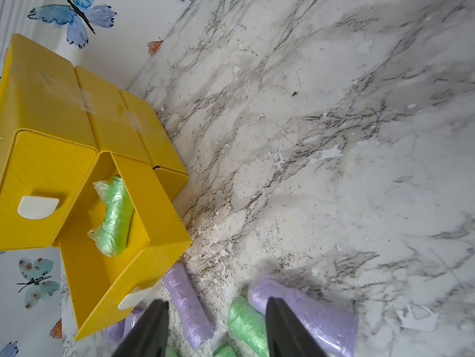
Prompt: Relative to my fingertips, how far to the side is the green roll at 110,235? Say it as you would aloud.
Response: Left: fourteen centimetres.

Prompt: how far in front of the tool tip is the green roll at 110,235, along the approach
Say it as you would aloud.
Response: Eighteen centimetres.

